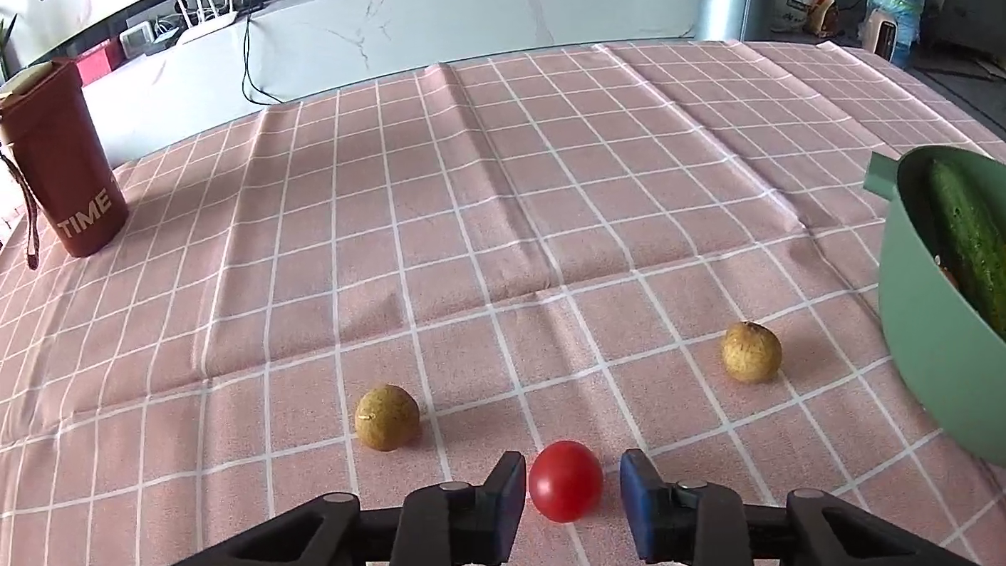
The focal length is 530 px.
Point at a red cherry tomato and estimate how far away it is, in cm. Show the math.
Position in the image: (565, 479)
Edges: (566, 440), (566, 523)
Size in the image = 523 − 440 = 83 px
Physical size ≈ 3.0 cm
Distance = focal length × physical size ÷ size in the image = 530 × 3.0 ÷ 83 = 19.2 cm
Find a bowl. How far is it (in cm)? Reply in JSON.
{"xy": [948, 360], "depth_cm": 17.4}
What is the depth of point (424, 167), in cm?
34.1
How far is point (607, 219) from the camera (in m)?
0.300
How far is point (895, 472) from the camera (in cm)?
19.8
